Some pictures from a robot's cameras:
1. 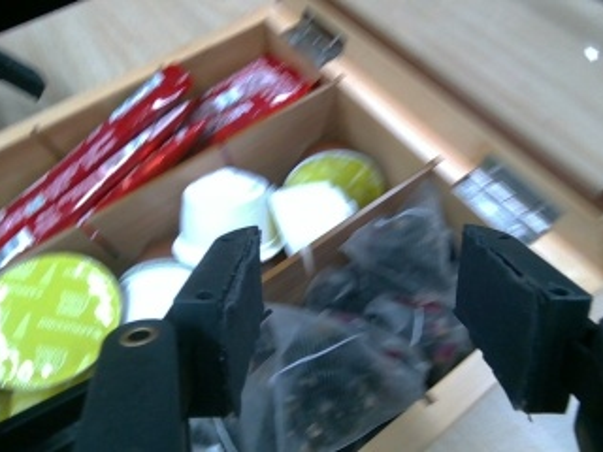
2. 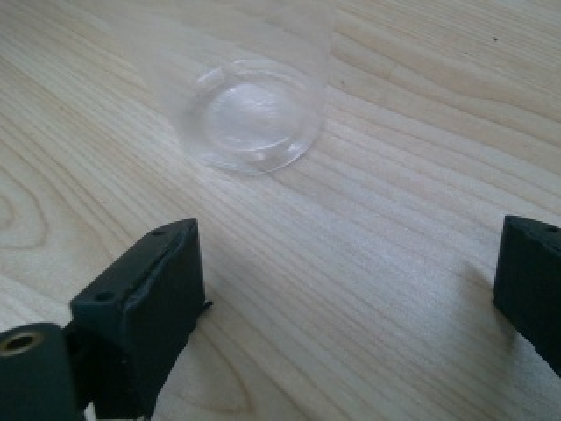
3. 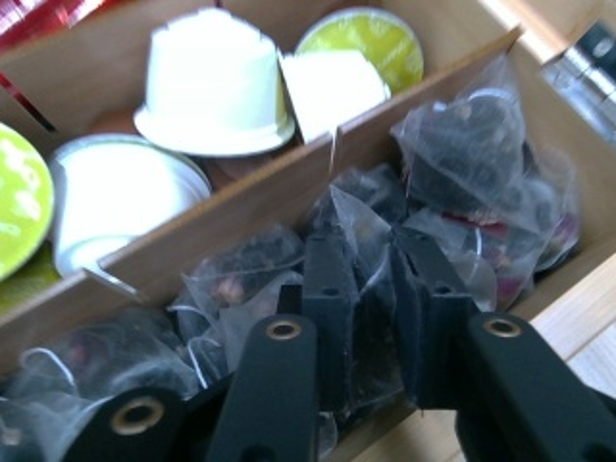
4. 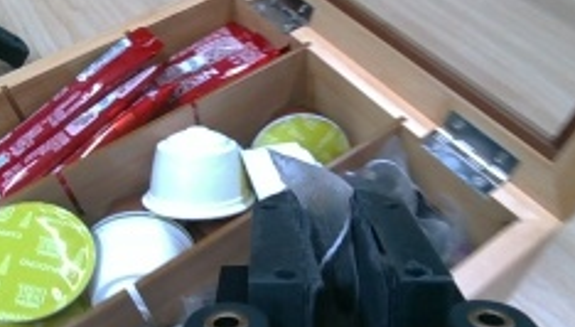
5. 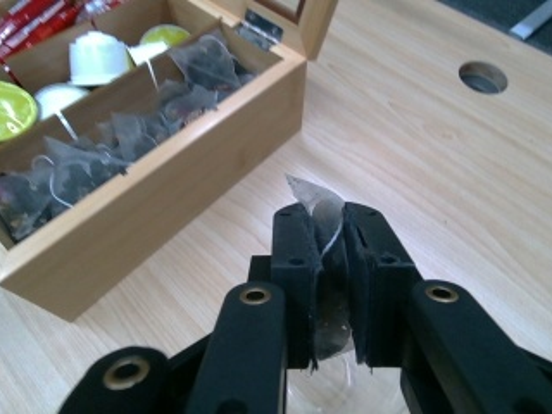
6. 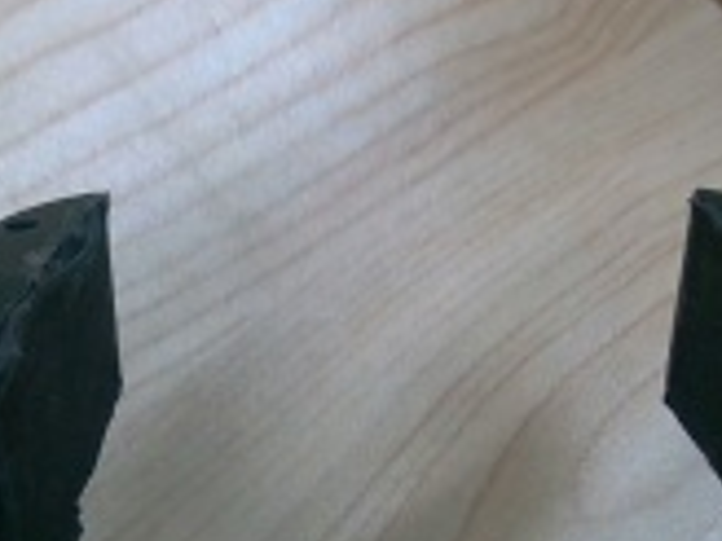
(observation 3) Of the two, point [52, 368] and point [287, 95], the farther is point [287, 95].
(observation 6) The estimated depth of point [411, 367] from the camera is 4.8 inches.
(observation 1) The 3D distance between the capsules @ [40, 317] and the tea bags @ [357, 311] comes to 4.9 inches.
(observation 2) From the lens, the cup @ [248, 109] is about 4.9 inches away.
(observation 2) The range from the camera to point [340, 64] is 5.7 inches.
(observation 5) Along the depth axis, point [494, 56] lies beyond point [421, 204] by 3.7 inches.
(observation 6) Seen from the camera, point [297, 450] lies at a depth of 4.6 inches.
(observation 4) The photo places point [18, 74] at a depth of 10.7 inches.
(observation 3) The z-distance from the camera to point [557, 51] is 4.9 inches.
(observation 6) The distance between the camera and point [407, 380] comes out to 4.7 inches.
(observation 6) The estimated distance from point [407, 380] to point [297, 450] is 0.6 inches.
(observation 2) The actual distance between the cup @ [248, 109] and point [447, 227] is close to 2.8 inches.
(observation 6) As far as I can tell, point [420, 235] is 5.0 inches from the camera.
